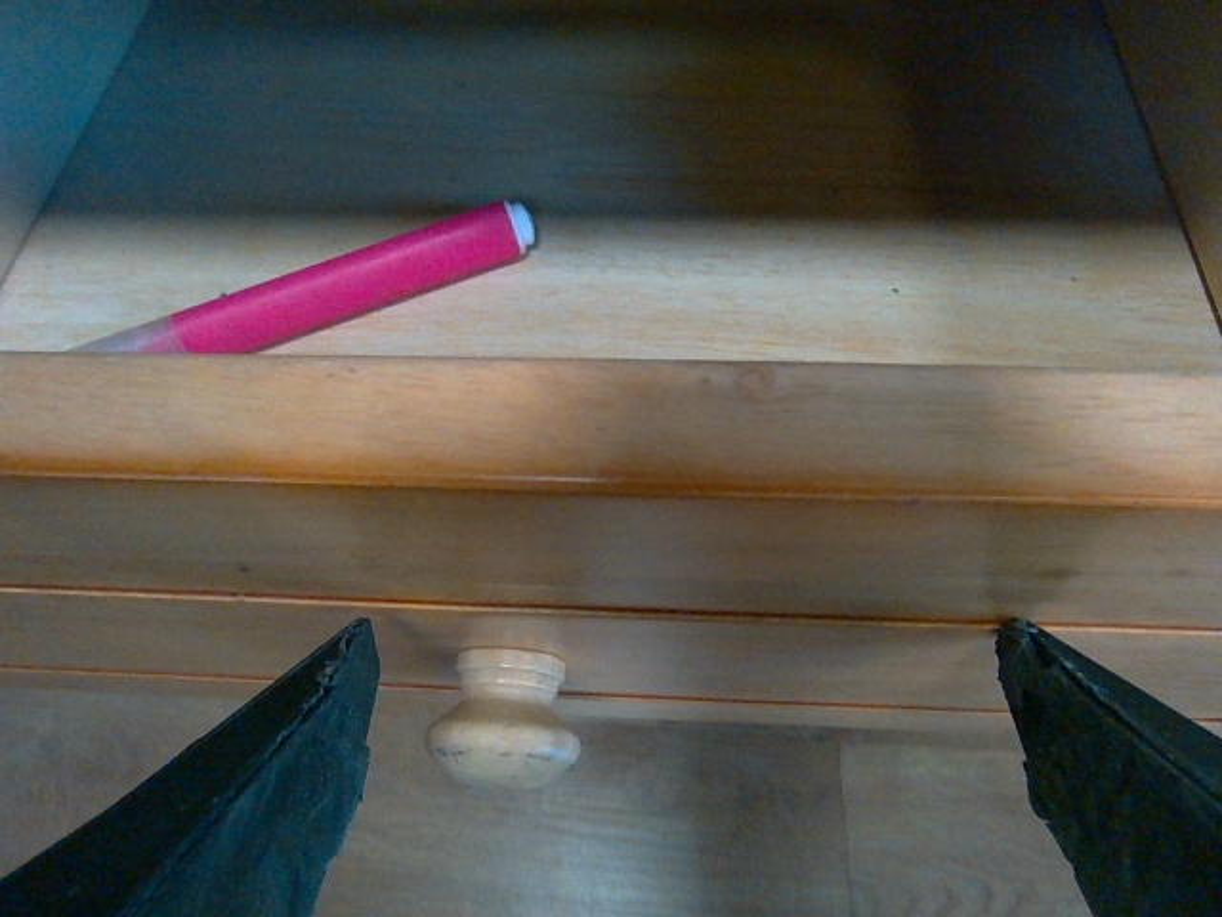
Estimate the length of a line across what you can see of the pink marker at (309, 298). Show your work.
True size ~ 1.4 cm
Edge pixels: (300, 270), (320, 330)
Size in the image = sqrt((320 - 300)**2 + (330 - 270)**2) = 63 px
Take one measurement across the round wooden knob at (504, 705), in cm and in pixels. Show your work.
True size ~ 1.9 cm
Edge pixels: (504, 648), (504, 786)
Size in the image = 786 - 648 = 138 px
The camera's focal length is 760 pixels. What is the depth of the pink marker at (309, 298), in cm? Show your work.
Distance = focal length * true size / size in the image = 760 * 1.4 / 63 = 16.9 cm
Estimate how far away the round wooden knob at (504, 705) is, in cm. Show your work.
Distance = focal length * true size / size in the image = 760 * 1.9 / 138 = 10.5 cm
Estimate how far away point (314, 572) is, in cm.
9.4
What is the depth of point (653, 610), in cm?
9.9
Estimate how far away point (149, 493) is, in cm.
7.8
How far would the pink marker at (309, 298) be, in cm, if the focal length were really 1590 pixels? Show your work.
Distance = focal length * true size / size in the image = 1590 * 1.4 / 63 = 35.3 cm
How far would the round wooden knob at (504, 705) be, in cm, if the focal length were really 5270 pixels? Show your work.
Distance = focal length * true size / size in the image = 5270 * 1.9 / 138 = 72.6 cm
